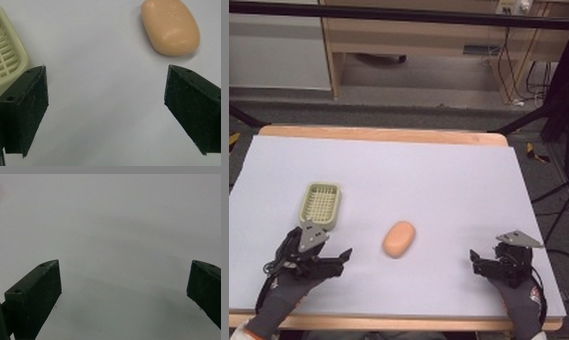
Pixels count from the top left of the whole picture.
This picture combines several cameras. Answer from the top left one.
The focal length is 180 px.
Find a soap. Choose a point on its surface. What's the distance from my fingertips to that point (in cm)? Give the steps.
Where the fingertips would meet: at (103, 78), depth ≈ 11.4 cm
Soap: at (171, 25), depth ≈ 19.3 cm
Ahead = object depth - fingertip depth = 19.3 - 11.4 = 7.9 cm
Right of the fingertips ≈ 8.0 cm
Down from the fingertips ≈ -5.2 cm
Total distance = √(ahead² + right² + down²) = √(7.9² + 8.0² + (-5.2)²) = 12.4 cm
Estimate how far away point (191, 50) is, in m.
0.187
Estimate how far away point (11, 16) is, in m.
0.247
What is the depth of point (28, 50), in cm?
21.0
